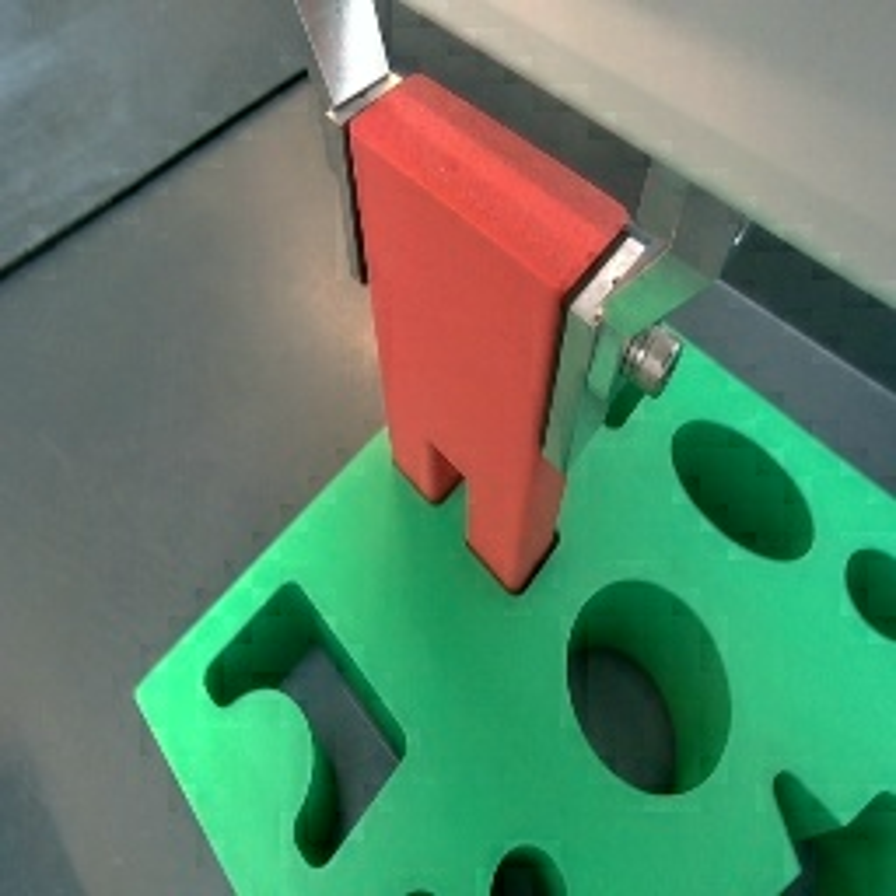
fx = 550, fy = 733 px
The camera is 22 centimetres above the tabletop.
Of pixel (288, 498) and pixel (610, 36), pixel (610, 36) is higher.
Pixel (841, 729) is 5 centimetres above the tabletop.
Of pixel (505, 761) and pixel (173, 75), pixel (173, 75) is lower.
